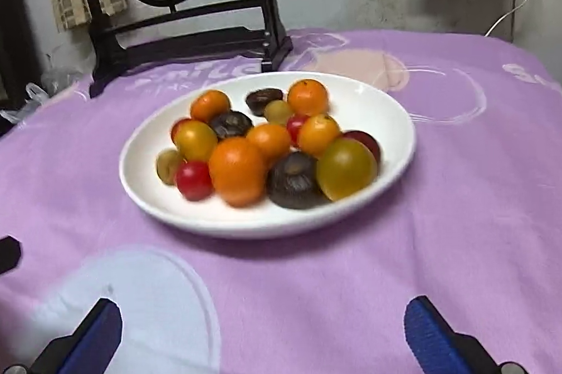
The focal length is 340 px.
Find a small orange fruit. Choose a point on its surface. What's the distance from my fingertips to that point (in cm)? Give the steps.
Where the fingertips would meet: at (268, 298), depth: about 12.9 cm
Small orange fruit: at (237, 168), depth: about 23.2 cm
Ahead = object depth - fingertip depth = 23.2 - 12.9 = 10.3 cm
Right of the fingertips: about -2.0 cm
Down from the fingertips: about -6.1 cm
Straight-line distance = sqrt(ahead^2 + right^2 + down^2) = sqrt(10.3^2 + (-2.0)^2 + (-6.1)^2) = 12.1 cm
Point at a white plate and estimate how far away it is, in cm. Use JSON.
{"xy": [364, 107], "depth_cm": 32.3}
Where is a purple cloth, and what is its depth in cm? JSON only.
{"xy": [519, 218], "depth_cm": 19.6}
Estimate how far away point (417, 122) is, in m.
0.31
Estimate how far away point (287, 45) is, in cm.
53.5
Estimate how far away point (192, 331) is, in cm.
18.6
